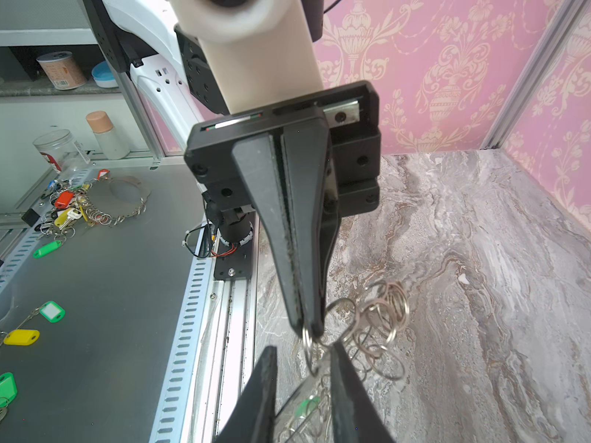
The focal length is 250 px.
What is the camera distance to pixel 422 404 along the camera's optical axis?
34.7cm

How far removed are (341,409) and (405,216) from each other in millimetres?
557

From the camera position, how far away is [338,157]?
0.136 metres

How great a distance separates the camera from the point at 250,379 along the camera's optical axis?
0.077 m

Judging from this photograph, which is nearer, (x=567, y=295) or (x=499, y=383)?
(x=499, y=383)

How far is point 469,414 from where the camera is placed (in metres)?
0.338

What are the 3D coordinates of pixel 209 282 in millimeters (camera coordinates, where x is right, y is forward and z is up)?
(-160, 473, -106)

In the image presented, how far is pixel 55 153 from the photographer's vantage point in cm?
65.3

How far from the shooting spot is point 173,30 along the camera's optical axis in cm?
25.3

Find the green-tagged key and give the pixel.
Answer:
[306, 407]

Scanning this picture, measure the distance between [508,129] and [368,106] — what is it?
0.871 metres

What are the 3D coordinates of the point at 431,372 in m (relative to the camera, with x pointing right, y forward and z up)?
(0.202, 0.371, -0.210)

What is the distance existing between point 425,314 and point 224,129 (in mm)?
439

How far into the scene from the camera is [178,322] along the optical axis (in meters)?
0.429

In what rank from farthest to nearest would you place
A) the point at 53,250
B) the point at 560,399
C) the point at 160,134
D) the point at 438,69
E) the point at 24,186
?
1. the point at 24,186
2. the point at 160,134
3. the point at 438,69
4. the point at 53,250
5. the point at 560,399

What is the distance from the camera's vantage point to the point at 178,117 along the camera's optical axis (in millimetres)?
382

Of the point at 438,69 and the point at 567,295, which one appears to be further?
the point at 438,69

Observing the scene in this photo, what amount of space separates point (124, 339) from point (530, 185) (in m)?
0.943
